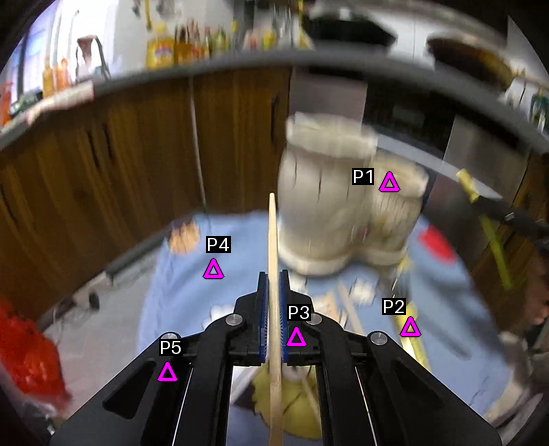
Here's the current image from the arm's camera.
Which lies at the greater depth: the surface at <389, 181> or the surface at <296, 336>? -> the surface at <389, 181>
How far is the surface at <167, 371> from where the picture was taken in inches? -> 1.9 inches
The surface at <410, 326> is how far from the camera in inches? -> 6.8 inches
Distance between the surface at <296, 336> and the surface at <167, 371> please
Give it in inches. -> 1.9 inches
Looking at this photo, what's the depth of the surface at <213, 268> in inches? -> 9.2 inches
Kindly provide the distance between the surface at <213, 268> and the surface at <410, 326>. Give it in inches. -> 9.1 inches
